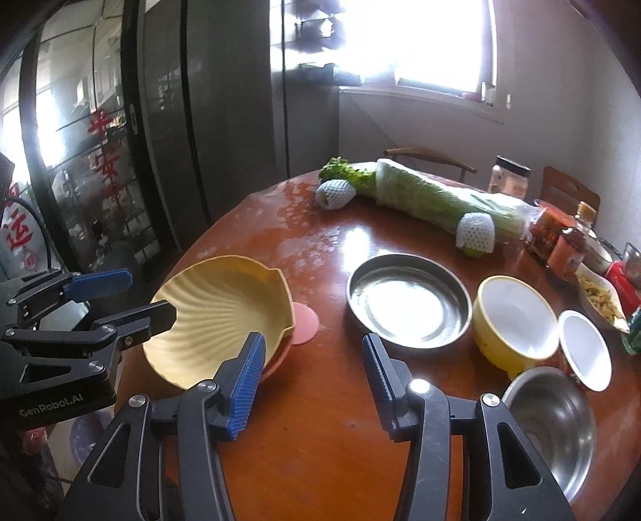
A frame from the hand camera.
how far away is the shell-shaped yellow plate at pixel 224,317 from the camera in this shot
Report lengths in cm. 22.2 cm.
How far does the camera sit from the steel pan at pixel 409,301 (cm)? 26.3 cm.
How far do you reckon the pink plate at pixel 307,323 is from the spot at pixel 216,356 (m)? 0.085 m.
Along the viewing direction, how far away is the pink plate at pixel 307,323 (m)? 0.209 m.
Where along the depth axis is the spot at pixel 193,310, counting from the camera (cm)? 22.0 cm.
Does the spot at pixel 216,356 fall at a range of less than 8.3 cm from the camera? No.
